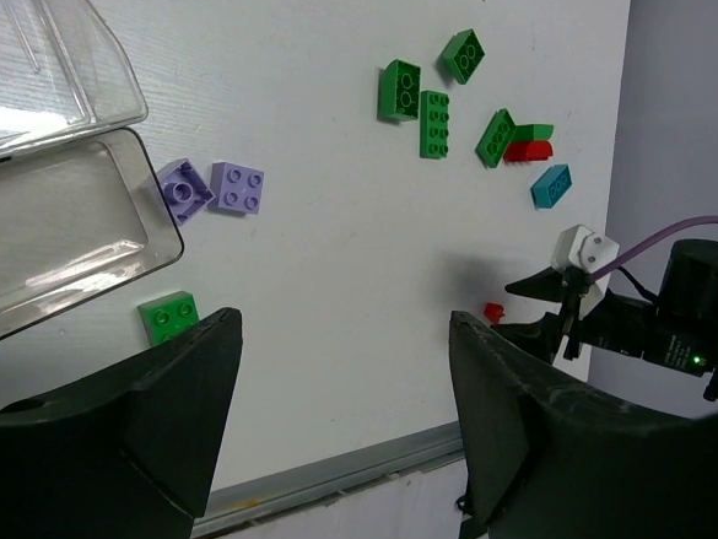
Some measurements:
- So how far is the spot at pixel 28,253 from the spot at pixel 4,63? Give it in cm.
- Approximately 10.5 centimeters
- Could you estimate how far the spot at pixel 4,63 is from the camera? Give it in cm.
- Approximately 26.1 centimeters
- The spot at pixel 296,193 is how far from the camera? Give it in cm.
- Approximately 39.3 centimeters
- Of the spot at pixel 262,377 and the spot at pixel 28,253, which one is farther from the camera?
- The spot at pixel 262,377
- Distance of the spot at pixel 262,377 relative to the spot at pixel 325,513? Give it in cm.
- Approximately 15.8 centimeters
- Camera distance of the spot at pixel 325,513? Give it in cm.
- Approximately 44.8 centimeters
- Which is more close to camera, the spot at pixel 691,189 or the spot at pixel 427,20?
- The spot at pixel 427,20
